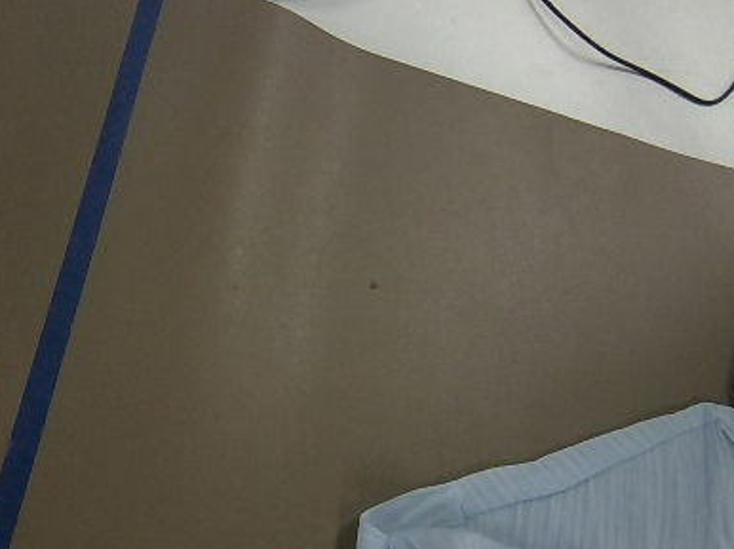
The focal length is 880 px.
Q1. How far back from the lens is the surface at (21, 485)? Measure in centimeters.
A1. 30.3 cm.

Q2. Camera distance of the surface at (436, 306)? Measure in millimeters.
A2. 385 mm.

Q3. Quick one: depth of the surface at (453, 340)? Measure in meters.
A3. 0.382 m.

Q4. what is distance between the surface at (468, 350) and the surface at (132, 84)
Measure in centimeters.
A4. 18.3 cm.

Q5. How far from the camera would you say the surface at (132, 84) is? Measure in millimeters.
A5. 373 mm.

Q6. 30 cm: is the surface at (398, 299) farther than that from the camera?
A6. Yes.

